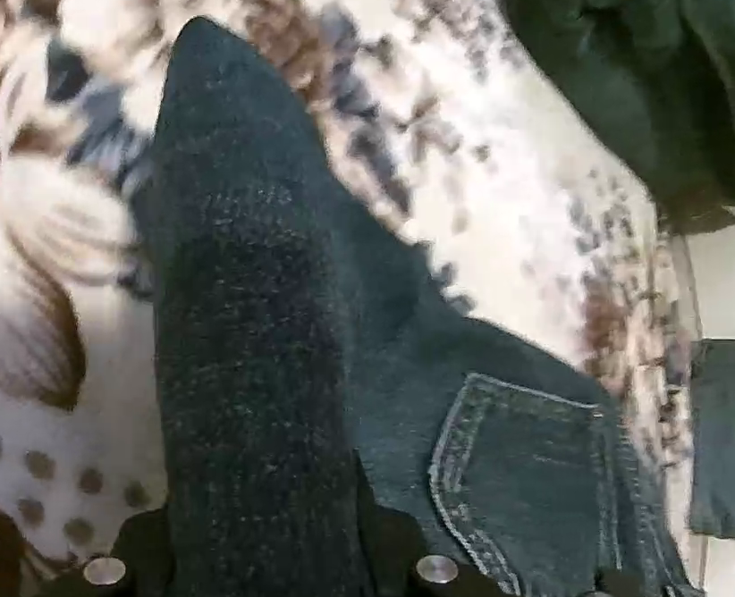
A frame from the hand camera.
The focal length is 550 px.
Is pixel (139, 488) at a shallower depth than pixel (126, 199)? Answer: yes
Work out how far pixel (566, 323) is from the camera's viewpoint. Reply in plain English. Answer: Approximately 439 millimetres.
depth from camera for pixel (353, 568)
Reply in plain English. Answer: Looks like 80 millimetres.
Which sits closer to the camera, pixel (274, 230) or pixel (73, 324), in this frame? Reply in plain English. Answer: Pixel (274, 230) is closer.
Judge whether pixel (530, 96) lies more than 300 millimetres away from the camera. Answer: yes
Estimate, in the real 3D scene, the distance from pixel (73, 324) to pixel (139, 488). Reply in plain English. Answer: Close to 68 millimetres.
